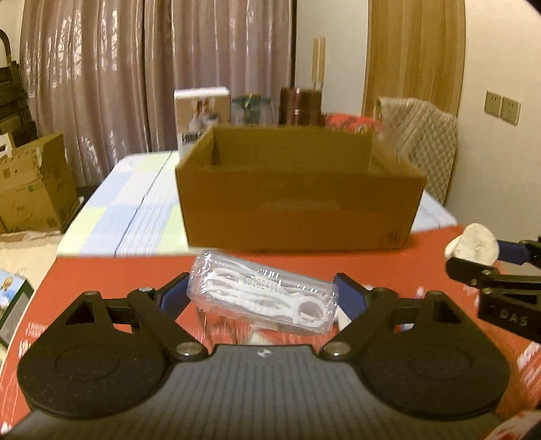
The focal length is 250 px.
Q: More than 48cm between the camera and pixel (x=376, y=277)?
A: No
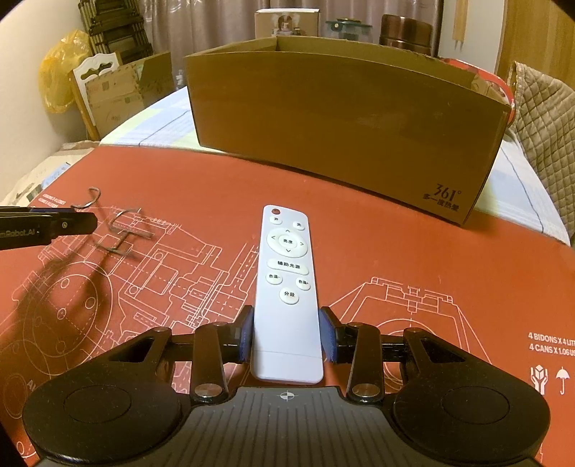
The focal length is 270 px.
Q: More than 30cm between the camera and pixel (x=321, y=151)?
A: No
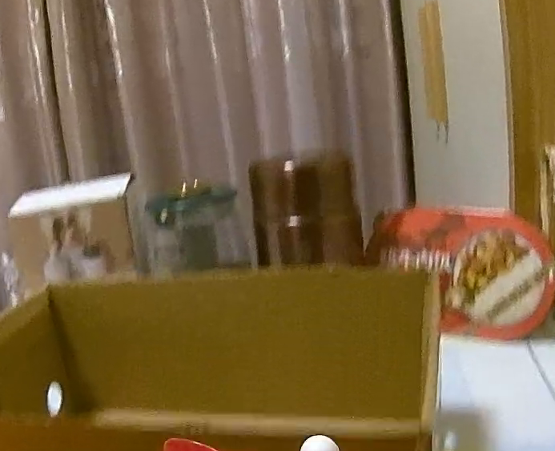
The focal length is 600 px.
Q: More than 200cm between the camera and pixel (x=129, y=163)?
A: No
